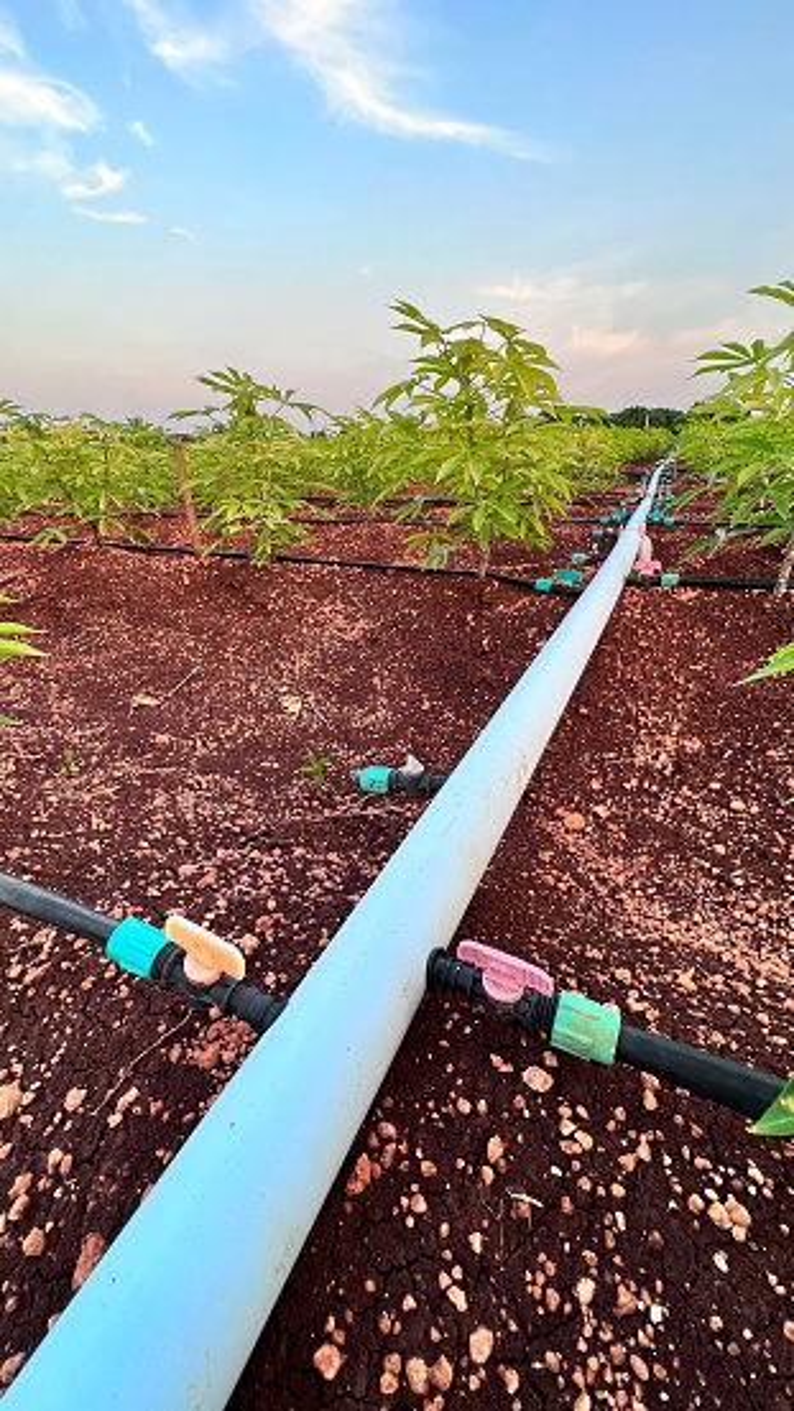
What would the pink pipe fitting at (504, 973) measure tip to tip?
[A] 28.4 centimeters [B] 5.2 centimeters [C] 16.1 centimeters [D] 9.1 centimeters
[B]
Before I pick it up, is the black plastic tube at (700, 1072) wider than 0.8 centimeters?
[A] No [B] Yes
[B]
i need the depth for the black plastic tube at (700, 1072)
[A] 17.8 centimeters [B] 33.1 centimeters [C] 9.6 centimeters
[B]
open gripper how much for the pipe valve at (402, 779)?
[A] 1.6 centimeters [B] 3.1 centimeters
[B]
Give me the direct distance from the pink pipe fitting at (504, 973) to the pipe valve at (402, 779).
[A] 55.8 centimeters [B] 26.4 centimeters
[B]
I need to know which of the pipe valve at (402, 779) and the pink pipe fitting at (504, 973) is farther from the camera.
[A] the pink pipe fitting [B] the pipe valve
[B]
